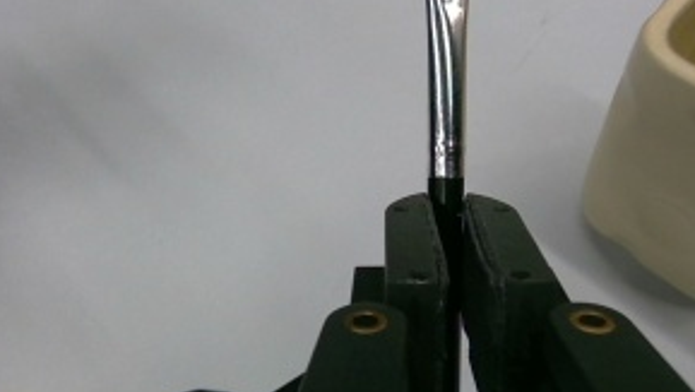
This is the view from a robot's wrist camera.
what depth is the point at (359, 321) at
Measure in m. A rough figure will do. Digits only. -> 0.07
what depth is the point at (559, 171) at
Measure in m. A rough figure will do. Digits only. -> 0.25
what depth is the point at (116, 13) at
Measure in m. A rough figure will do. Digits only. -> 0.38
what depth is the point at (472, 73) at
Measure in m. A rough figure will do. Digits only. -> 0.30
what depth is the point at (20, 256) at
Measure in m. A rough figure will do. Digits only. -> 0.28
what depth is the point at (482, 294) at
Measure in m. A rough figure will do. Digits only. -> 0.08
